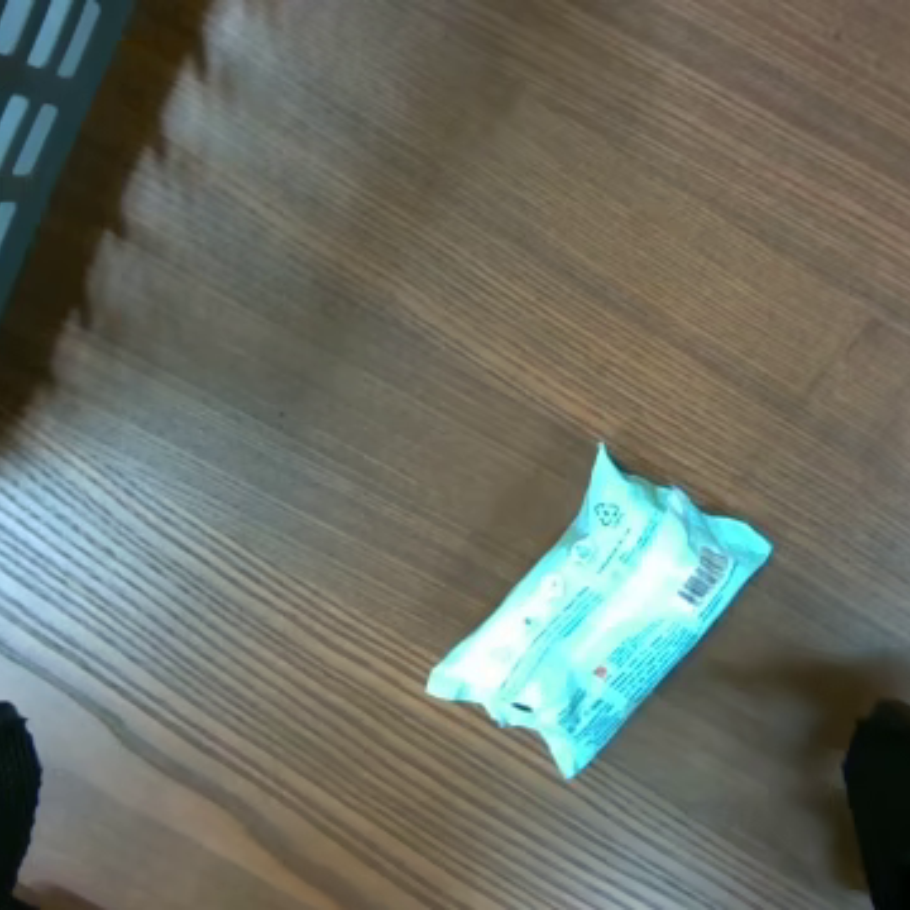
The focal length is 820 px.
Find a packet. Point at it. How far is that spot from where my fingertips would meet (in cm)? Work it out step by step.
Where the fingertips would meet: at (437, 747), depth ≈ 9.5 cm
Packet: at (633, 585), depth ≈ 32.2 cm
Ahead = object depth − fingertip depth = 32.2 − 9.5 = 22.7 cm
Right of the fingertips ≈ 7.4 cm
Down from the fingertips ≈ 1.7 cm
Straight-line distance = √(ahead² + right² + down²) = √(22.7² + 7.4² + 1.7²) = 23.9 cm
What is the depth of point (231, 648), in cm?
37.4
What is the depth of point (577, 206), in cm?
32.1
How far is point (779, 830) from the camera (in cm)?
37.7
